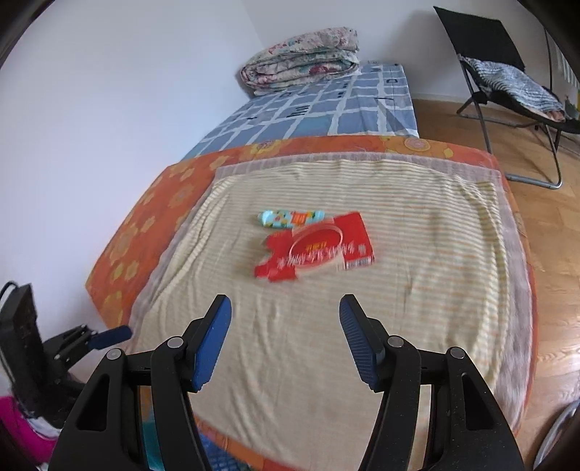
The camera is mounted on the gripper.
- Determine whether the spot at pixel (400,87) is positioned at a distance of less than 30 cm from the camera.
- No.
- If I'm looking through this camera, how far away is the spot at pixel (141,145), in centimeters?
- Around 75.3 cm.
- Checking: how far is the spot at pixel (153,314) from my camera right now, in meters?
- Around 0.327 m.
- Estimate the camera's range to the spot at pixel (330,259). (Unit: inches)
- Around 10.2 in.
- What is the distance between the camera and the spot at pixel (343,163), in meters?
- Around 0.392 m.
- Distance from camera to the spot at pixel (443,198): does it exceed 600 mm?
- No.
